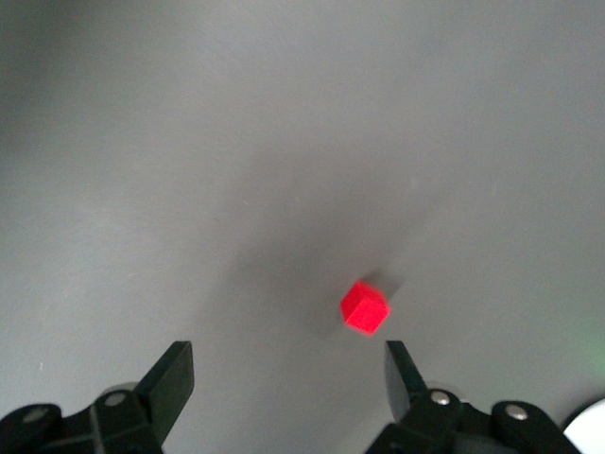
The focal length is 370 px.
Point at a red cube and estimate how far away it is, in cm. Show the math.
Position in the image: (364, 307)
Edge pixels: (346, 295), (381, 321)
Span in pixels = sqrt((381 - 346)^2 + (321 - 295)^2) = 44 px
Physical span ≈ 4.5 cm
Depth = focal length * physical span / span in pixels = 370 * 4.5 / 44 = 37.8 cm
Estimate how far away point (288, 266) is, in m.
0.38
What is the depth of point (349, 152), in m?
0.34
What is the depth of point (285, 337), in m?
0.41
